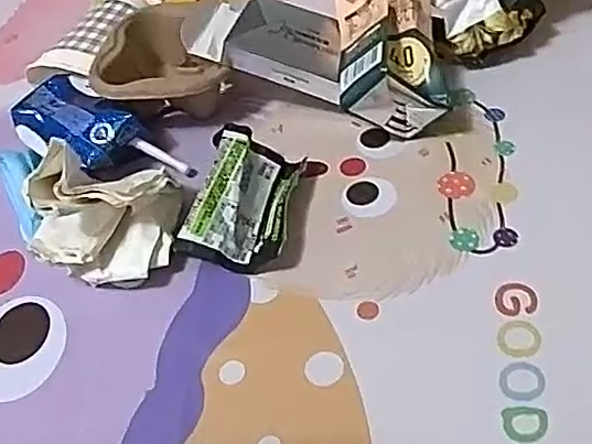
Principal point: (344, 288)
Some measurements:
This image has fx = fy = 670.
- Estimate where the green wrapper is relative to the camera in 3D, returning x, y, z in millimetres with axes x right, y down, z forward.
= (-59, -56, 347)
